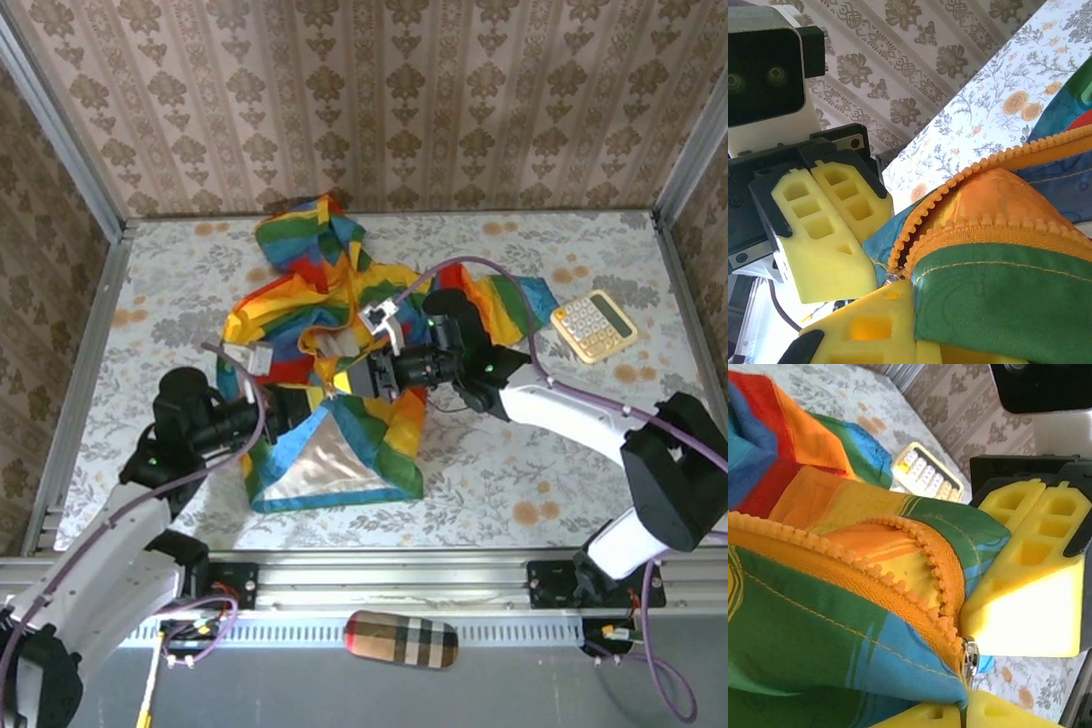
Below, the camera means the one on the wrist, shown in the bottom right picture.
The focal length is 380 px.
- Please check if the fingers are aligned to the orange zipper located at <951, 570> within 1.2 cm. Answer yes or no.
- no
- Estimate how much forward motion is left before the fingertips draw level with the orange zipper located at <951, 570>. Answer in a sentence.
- I'd say 2.3 cm.
